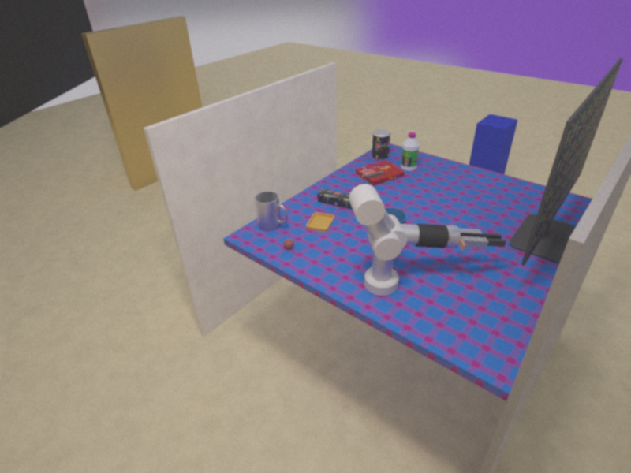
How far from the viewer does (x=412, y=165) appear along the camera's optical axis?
1.713 metres

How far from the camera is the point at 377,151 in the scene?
70.56 inches

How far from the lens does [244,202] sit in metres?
1.812

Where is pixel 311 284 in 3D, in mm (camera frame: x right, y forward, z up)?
(-10, 1188, -135)

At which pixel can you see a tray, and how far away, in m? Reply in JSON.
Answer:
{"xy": [320, 221], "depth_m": 1.438}

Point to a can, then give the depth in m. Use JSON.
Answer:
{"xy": [381, 144], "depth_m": 1.769}

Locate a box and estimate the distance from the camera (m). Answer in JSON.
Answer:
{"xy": [379, 173], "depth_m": 1.674}

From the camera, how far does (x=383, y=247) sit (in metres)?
1.055

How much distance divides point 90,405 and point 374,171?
1432mm

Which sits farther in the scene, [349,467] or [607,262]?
[607,262]

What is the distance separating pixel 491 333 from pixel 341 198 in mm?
686

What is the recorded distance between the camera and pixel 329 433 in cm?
153.3

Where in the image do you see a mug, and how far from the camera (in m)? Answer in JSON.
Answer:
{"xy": [269, 211], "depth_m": 1.363}

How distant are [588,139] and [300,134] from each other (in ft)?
3.674

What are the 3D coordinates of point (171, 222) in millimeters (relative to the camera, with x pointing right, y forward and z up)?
(-527, 1566, 51)

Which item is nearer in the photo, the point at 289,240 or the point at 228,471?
the point at 289,240

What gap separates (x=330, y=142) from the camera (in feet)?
6.997

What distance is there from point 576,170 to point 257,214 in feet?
3.260

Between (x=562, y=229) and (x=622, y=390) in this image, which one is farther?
(x=622, y=390)

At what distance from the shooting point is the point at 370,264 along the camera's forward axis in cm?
125.2

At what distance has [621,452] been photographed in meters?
1.442
